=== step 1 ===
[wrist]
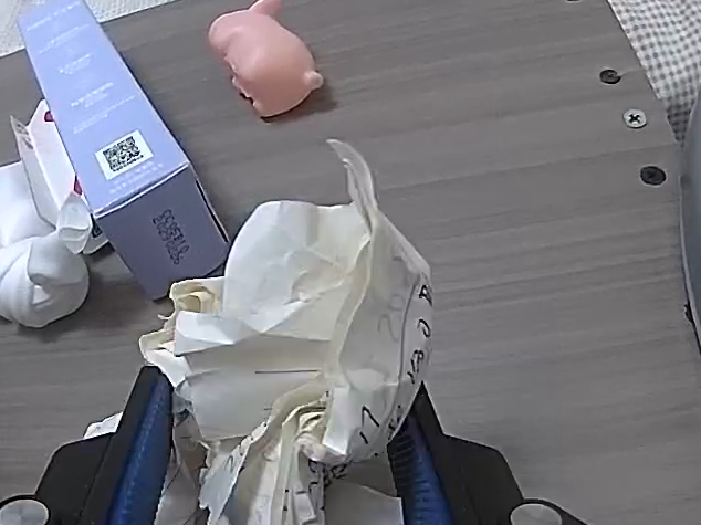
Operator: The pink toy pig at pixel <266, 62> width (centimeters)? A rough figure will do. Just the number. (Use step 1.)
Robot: 3
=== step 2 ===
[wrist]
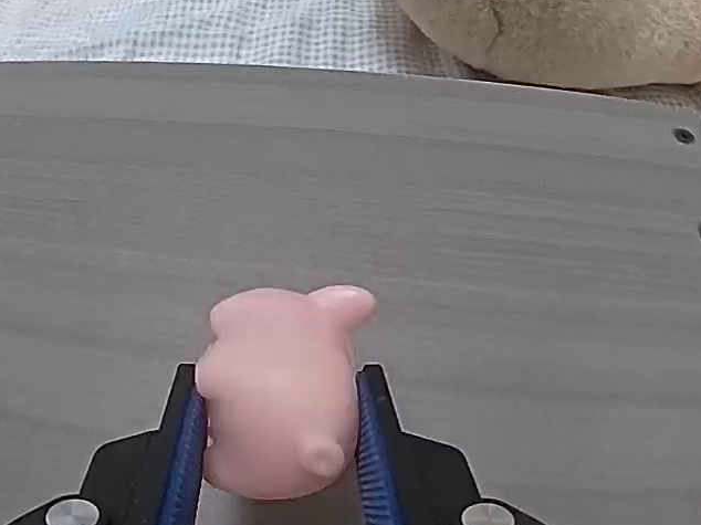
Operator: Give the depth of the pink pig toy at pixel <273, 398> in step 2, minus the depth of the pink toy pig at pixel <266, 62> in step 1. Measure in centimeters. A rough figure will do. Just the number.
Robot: -13
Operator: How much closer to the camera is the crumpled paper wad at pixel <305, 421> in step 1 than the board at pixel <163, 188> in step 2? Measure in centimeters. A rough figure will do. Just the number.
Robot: 12
